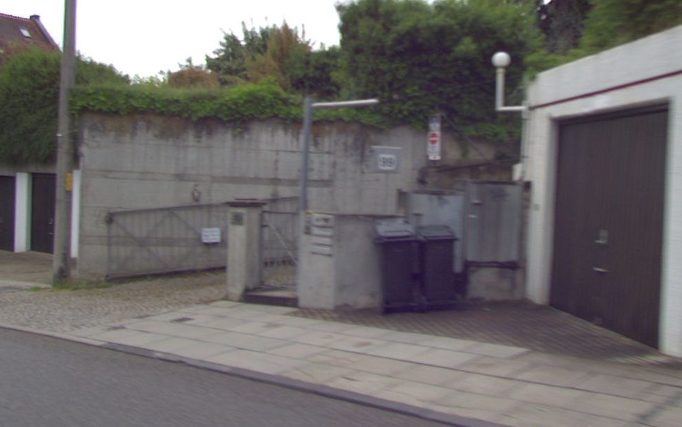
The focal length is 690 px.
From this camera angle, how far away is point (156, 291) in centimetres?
1086

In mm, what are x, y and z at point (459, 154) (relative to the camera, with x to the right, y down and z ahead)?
(2286, -1107, 13223)

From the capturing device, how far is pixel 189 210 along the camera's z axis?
12504mm

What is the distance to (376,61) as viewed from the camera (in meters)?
12.8

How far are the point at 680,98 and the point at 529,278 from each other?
3.27m

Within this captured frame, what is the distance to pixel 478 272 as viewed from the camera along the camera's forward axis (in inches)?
346

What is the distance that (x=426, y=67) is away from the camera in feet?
41.9

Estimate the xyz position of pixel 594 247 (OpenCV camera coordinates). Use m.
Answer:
(2.81, 0.37, 7.62)

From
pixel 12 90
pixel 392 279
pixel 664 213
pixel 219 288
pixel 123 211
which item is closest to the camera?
pixel 664 213

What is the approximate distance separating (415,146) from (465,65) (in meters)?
1.73

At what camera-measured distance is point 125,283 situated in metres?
11.8

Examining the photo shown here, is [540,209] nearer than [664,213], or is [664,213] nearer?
[664,213]

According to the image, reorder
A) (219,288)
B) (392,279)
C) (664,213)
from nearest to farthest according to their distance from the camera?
(664,213)
(392,279)
(219,288)

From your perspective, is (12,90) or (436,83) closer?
(436,83)

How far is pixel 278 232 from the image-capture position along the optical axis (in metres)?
9.52

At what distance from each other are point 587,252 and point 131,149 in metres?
8.05

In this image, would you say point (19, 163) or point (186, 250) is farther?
point (19, 163)

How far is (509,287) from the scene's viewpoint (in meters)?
8.86

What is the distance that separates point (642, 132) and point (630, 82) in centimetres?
49

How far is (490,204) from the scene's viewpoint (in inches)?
345

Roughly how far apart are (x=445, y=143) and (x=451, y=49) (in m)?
1.71

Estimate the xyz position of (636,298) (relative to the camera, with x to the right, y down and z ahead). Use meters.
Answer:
(2.91, 0.81, 6.76)

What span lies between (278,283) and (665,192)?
512 centimetres
